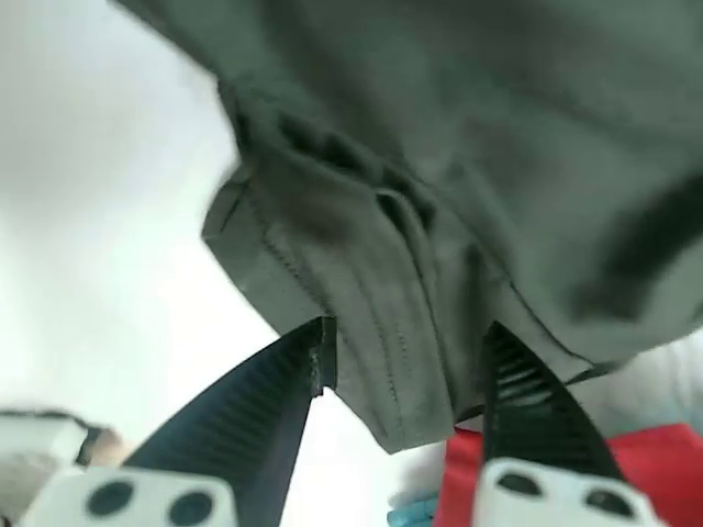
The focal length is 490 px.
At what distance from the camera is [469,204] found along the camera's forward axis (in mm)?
146

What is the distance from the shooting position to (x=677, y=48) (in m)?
0.12

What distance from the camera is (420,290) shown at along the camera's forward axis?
15.5 cm

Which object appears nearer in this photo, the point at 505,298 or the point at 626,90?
the point at 626,90

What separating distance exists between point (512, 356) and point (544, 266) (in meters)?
0.05

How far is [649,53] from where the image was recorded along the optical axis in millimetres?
120

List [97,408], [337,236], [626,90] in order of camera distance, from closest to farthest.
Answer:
[626,90]
[337,236]
[97,408]

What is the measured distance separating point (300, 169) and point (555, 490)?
10.4 centimetres

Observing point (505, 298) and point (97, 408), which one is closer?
point (505, 298)

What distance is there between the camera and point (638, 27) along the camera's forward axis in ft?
0.38

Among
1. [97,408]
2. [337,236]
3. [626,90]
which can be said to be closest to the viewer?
[626,90]

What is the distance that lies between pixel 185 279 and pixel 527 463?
0.399 feet

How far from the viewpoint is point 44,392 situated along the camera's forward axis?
186mm

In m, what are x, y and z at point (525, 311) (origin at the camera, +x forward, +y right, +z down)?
(0.155, 0.051, 0.015)

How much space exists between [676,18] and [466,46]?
0.05 metres

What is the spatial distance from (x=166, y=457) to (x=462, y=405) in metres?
0.12

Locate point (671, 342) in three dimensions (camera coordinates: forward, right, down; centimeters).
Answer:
(15.9, 9.9, 2.5)

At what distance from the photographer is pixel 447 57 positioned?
0.420ft

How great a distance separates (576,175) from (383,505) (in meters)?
0.15

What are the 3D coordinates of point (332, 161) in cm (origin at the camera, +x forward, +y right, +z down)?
(14.5, -0.9, -3.0)

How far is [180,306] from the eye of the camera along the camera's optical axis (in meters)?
0.17

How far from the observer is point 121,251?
159mm

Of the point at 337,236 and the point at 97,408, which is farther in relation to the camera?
the point at 97,408
